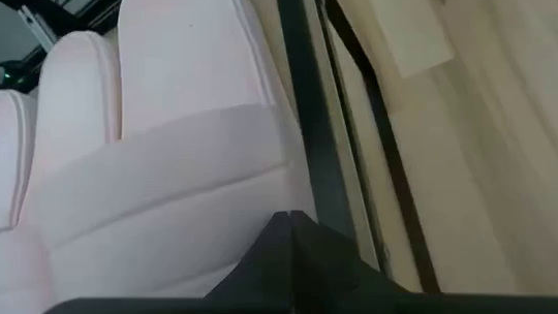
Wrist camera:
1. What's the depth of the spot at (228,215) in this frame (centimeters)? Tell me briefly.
12.5 cm.
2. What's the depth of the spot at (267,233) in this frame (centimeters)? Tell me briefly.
8.5 cm.
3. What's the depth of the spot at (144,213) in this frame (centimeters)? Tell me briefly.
13.2 cm.
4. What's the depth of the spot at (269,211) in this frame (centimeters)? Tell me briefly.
12.3 cm.
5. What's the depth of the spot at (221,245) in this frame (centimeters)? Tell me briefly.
12.4 cm.
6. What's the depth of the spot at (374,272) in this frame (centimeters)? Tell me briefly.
6.7 cm.
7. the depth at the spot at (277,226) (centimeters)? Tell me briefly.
9.2 cm, roughly.
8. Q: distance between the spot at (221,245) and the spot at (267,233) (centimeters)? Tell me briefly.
Looks like 4.5 cm.
